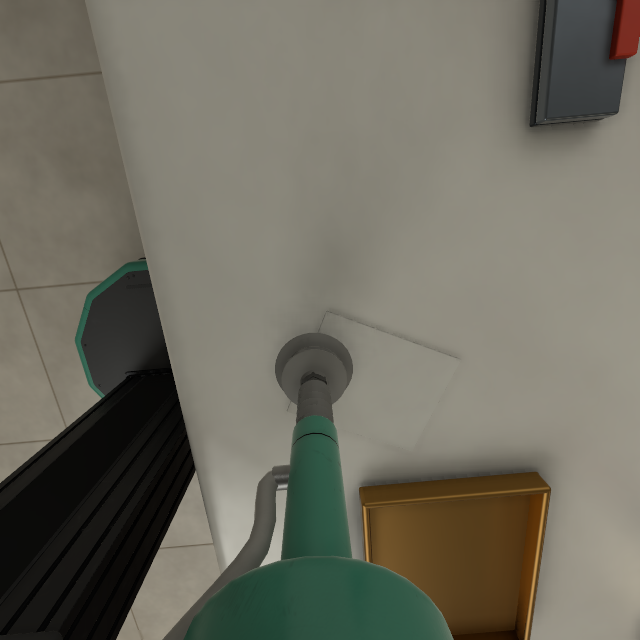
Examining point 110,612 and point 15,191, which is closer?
point 110,612

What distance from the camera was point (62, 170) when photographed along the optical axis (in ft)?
3.350

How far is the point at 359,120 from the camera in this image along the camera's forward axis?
0.604 ft

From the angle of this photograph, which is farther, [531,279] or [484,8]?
[531,279]

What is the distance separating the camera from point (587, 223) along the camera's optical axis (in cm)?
20.3

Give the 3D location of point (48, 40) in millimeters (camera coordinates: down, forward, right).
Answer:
(-791, 926, -768)

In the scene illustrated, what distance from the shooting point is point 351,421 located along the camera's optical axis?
0.237 meters

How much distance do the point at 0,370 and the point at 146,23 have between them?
5.055 feet

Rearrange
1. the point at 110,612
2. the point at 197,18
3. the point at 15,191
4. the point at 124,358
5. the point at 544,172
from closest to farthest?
1. the point at 197,18
2. the point at 544,172
3. the point at 110,612
4. the point at 124,358
5. the point at 15,191

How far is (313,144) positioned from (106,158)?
1.130 metres

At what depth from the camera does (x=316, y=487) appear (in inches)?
3.66

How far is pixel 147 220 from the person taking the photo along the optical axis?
0.199 m

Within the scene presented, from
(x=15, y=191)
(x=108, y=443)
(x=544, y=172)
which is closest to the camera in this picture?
(x=544, y=172)

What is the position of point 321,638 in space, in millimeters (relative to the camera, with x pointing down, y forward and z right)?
(44, 45, 0)

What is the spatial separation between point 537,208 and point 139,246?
3.834ft

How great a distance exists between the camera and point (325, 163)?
190mm

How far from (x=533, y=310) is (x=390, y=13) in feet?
0.630

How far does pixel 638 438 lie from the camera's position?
0.249 m

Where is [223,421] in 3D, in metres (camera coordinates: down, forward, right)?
(0.073, 0.237, -0.070)

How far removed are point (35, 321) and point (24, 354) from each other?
14.3 centimetres

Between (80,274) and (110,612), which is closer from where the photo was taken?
(110,612)

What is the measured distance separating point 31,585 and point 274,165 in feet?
1.771

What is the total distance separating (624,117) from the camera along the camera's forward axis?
186 millimetres
